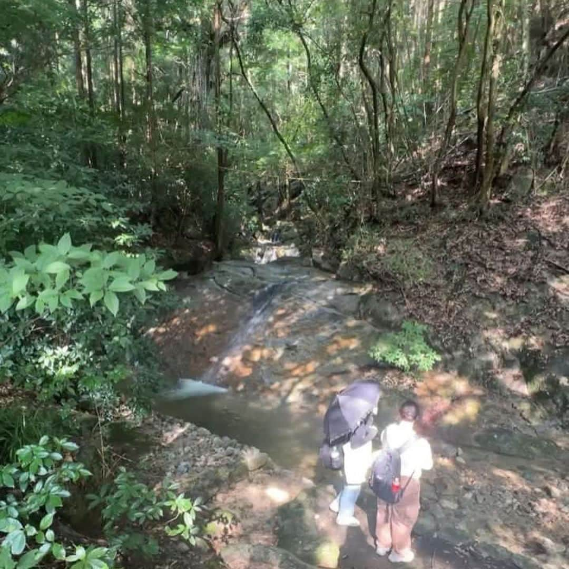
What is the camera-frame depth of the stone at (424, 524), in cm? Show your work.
Edge pixels: (425, 511), (425, 535)
Physical span across the view ≈ 22.2 cm
Apparent span = 535 − 511 = 24 px
Focal length ≈ 470 px
Distance from the camera = focal length × physical span ÷ apparent span = 470 × 22.2 ÷ 24 = 434.8 cm
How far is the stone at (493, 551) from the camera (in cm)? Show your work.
Edge pixels: (480, 549), (511, 556)
Physical span across the view ≈ 28.0 cm
Apparent span = √((511 − 480)² + (556 − 549)²) = 32 px
Distance from the camera = focal length × physical span ÷ apparent span = 470 × 28.0 ÷ 32 = 411.2 cm
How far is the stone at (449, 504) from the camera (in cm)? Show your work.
Edge pixels: (438, 502), (458, 507)
Physical span across the view ≈ 21.1 cm
Apparent span = √((458 − 438)² + (507 − 502)²) = 21 px
Distance from the camera = focal length × physical span ÷ apparent span = 470 × 21.1 ÷ 21 = 472.2 cm
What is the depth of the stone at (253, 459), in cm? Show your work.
Edge pixels: (242, 459), (268, 459)
Physical span across the view ≈ 28.0 cm
Apparent span = 268 − 242 = 26 px
Distance from the camera = focal length × physical span ÷ apparent span = 470 × 28.0 ÷ 26 = 506.2 cm
